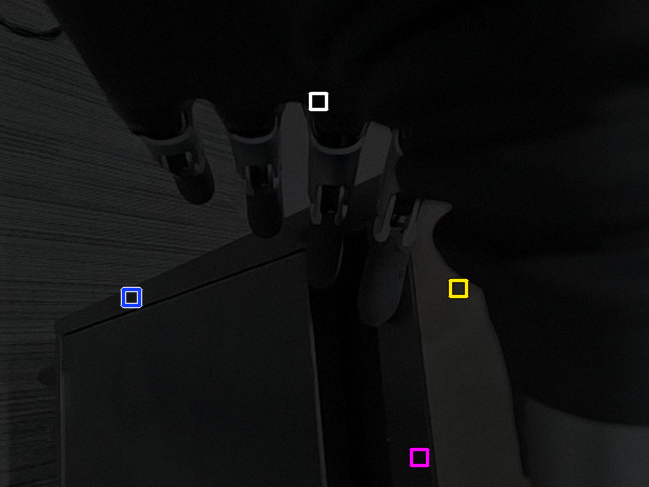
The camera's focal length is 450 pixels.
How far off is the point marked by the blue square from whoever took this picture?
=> 13 in.
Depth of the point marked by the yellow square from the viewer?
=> 6 in.
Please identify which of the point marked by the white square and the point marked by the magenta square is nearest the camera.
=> The point marked by the white square.
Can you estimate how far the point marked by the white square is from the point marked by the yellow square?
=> 3 in.
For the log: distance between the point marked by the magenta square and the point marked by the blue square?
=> 10 in.
